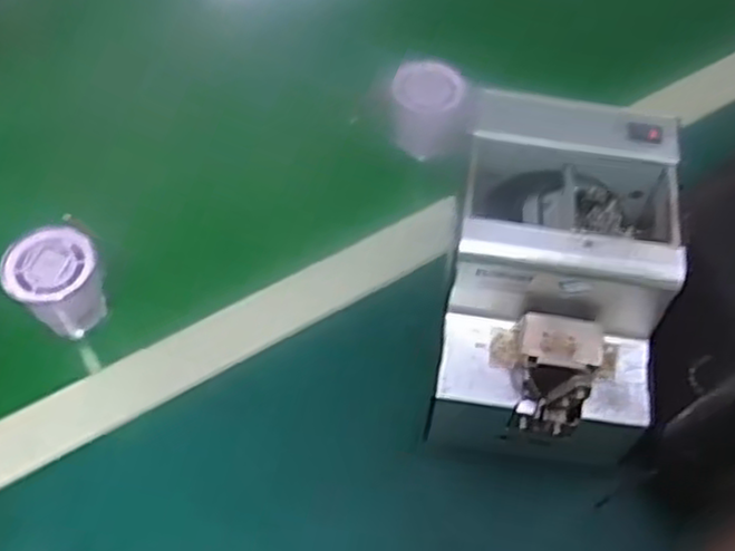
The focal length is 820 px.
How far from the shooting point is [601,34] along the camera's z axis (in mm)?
1613

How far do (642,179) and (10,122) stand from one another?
0.68 metres

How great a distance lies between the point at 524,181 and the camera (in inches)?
19.06

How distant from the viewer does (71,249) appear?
1.769 feet

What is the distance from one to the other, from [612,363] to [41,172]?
0.70 metres

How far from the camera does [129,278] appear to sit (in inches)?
38.09

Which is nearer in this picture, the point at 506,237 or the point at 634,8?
the point at 506,237

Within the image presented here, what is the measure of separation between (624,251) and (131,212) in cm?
67.3

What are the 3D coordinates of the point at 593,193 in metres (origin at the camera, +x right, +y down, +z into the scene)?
(0.141, -0.051, 0.501)

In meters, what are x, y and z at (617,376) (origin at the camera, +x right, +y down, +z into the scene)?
(0.144, 0.058, 0.463)

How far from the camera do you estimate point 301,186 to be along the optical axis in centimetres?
97.2

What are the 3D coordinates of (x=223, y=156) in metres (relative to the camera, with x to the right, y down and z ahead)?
(-0.168, -0.139, 0.968)

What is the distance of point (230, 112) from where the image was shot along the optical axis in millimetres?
954

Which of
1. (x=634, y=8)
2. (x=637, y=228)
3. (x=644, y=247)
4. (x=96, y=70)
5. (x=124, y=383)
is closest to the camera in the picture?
(x=644, y=247)

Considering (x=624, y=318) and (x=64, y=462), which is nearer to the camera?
(x=624, y=318)

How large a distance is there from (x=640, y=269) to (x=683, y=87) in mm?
397

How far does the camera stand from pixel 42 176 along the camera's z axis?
0.93 metres

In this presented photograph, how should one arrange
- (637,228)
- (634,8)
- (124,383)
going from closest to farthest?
1. (637,228)
2. (124,383)
3. (634,8)

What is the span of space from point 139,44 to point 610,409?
682mm

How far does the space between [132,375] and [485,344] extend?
0.25 metres

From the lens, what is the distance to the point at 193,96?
37.55 inches

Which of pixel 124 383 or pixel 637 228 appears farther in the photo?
pixel 124 383

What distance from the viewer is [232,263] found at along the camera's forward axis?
38.55 inches
